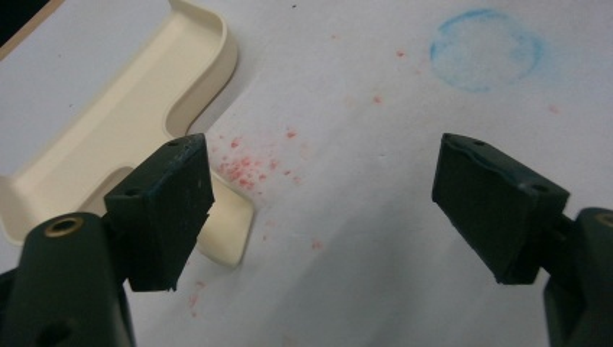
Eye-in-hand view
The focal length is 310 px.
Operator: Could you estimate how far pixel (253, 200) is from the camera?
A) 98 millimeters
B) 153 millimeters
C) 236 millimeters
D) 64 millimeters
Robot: B) 153 millimeters
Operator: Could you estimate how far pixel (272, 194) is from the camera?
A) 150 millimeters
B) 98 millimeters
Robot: A) 150 millimeters
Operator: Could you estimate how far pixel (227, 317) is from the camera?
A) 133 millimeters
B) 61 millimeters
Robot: A) 133 millimeters
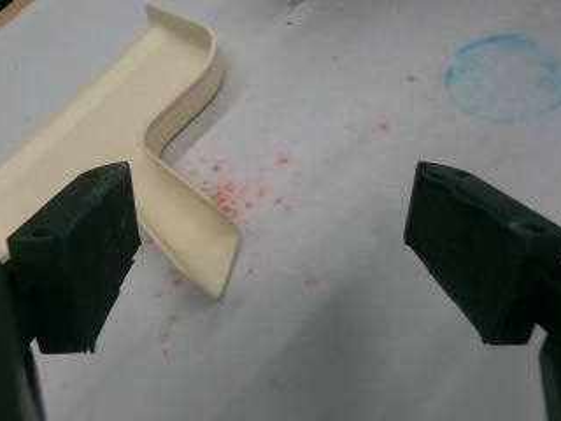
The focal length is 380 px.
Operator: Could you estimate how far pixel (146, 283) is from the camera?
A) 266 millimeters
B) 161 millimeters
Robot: B) 161 millimeters
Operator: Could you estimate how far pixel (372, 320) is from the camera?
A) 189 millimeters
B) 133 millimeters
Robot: B) 133 millimeters
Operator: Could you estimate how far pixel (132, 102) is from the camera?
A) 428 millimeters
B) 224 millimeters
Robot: B) 224 millimeters
